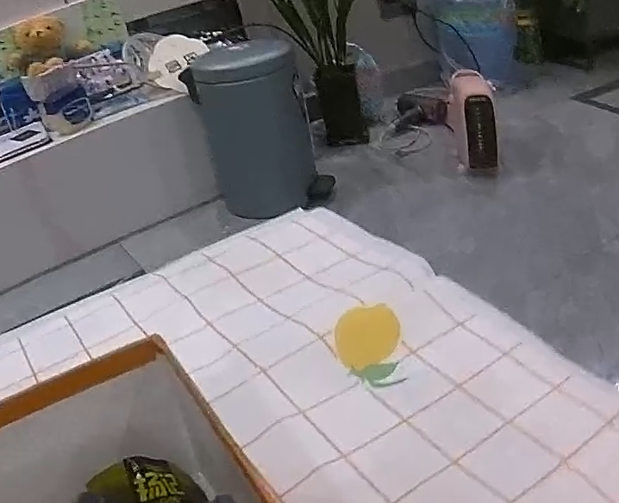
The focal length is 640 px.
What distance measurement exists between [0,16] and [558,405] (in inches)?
60.81

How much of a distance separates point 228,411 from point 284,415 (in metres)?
0.038

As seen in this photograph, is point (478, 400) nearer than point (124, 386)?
No

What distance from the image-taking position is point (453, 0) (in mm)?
2001

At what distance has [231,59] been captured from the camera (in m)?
1.381

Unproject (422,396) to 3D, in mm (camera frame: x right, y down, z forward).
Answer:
(75, 90, 409)

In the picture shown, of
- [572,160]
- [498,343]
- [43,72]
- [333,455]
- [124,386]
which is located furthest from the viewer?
[572,160]

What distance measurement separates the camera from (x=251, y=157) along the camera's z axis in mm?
1463

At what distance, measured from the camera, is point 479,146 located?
59.58 inches

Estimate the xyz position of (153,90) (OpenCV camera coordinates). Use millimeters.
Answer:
(-366, -404, 1539)

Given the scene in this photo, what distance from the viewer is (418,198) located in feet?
4.987

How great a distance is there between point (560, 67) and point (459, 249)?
1.399 meters

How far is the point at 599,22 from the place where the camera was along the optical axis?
2218 mm

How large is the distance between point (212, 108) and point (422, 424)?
1.150 m

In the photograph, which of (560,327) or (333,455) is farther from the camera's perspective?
(560,327)

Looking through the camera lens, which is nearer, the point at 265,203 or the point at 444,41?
the point at 265,203

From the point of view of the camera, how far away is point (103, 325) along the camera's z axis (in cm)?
52.8

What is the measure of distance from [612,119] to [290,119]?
3.478 ft

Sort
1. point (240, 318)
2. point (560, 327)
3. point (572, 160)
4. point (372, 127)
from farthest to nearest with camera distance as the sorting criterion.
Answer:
point (372, 127), point (572, 160), point (560, 327), point (240, 318)

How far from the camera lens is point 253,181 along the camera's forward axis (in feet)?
4.916

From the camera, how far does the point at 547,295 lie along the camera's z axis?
3.765 ft

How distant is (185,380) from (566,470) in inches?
8.86

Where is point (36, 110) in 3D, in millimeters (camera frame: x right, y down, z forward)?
(-665, -375, 1511)
